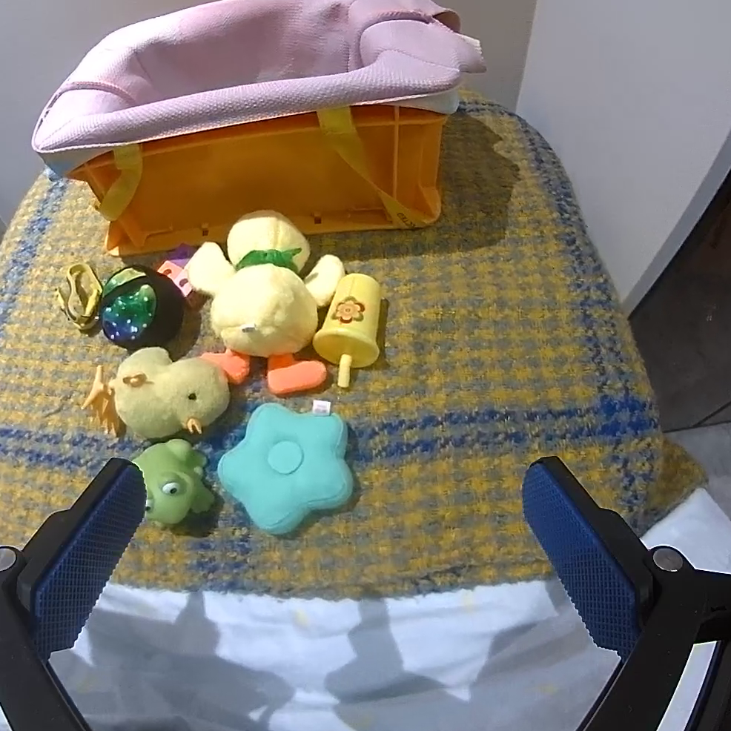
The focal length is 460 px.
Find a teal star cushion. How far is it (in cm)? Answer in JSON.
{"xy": [287, 468], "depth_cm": 26.6}
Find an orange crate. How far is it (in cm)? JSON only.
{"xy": [200, 181], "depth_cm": 33.2}
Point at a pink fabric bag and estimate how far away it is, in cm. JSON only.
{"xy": [299, 50], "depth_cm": 37.1}
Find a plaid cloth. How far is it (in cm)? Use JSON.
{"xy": [509, 361], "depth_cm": 31.3}
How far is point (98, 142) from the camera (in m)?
0.261
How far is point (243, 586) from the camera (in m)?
0.248
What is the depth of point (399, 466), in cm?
28.3
